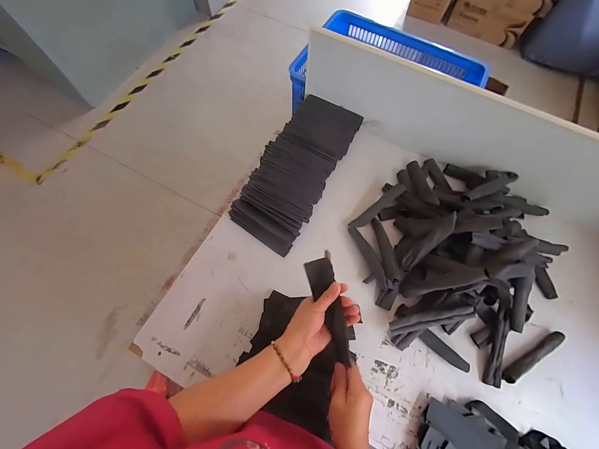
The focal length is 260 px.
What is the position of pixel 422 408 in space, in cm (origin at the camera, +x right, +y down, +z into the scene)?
(27.5, 41.3, 58.5)

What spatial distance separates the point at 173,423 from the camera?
12.39 inches

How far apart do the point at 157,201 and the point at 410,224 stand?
201.9 centimetres

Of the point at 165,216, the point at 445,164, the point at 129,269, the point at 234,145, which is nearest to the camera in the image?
the point at 445,164

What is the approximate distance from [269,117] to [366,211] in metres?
2.11

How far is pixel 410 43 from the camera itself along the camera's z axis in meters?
1.01

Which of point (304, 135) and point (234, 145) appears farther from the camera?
point (234, 145)

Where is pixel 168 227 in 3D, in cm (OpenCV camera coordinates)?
(-105.7, 2.3, 210.6)

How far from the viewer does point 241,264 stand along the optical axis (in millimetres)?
685

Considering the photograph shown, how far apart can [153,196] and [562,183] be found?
7.664 ft

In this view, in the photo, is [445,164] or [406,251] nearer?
[406,251]

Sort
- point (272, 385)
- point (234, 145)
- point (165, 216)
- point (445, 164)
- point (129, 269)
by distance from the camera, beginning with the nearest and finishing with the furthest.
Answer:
1. point (272, 385)
2. point (445, 164)
3. point (129, 269)
4. point (165, 216)
5. point (234, 145)

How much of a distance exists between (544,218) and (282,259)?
79.0 cm

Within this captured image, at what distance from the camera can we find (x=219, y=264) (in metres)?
0.68

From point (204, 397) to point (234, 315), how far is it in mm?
279

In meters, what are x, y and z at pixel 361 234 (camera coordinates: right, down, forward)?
(0.174, 0.028, 0.725)

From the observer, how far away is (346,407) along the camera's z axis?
1.277 feet

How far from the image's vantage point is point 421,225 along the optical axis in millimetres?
668

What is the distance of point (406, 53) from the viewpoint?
100.4 centimetres

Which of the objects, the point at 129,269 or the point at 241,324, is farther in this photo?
the point at 129,269

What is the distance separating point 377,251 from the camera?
2.232 feet

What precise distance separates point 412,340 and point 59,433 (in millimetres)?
627

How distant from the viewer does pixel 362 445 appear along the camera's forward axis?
0.37 m
